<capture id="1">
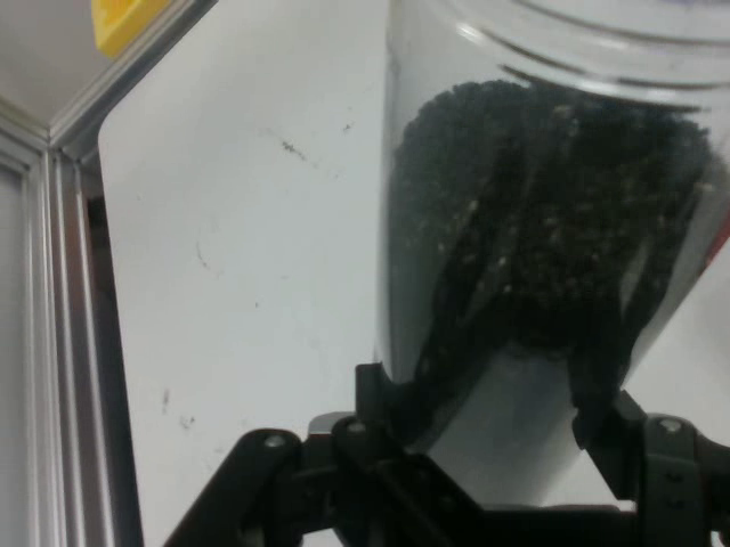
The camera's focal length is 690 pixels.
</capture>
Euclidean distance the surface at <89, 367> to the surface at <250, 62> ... 13.9in.
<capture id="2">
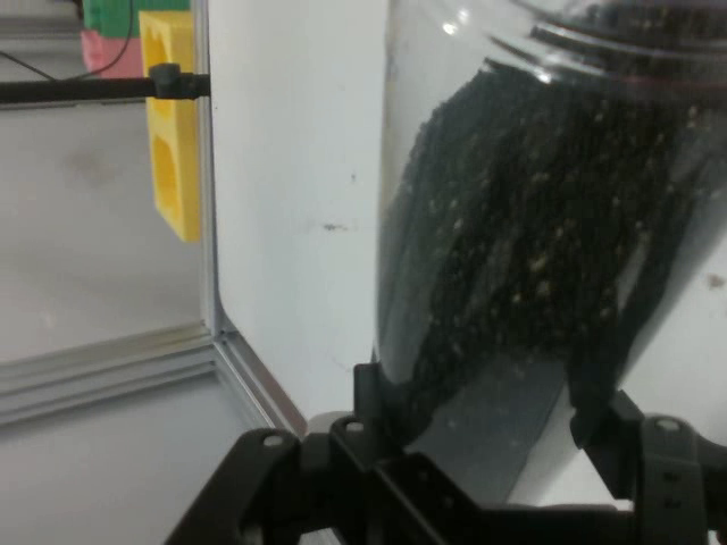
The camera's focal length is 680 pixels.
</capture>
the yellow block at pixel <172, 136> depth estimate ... 35.6in.
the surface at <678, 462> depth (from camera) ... 4.6in.
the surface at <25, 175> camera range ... 55.7in.
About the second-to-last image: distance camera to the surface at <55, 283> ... 30.7in.
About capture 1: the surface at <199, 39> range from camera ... 28.5in.
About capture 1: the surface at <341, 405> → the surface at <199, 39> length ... 18.5in.
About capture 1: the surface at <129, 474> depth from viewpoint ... 24.3in.
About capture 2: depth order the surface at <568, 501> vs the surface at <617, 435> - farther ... The surface at <568, 501>.
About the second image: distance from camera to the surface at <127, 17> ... 74.0in.
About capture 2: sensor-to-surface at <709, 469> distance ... 5.0in.
